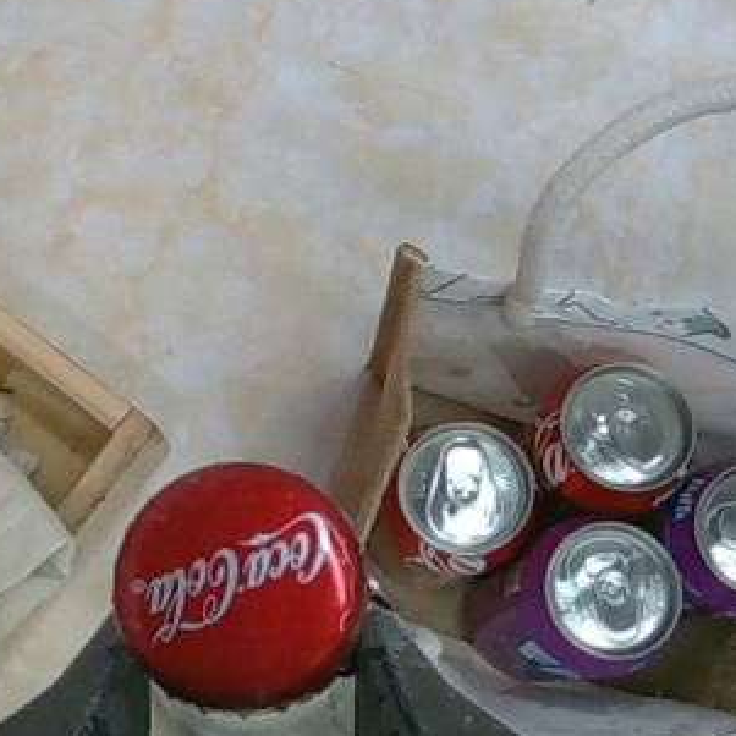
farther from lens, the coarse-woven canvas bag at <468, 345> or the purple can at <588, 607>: coarse-woven canvas bag
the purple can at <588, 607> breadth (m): 0.062
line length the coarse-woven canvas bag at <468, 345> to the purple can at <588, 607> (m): 0.132
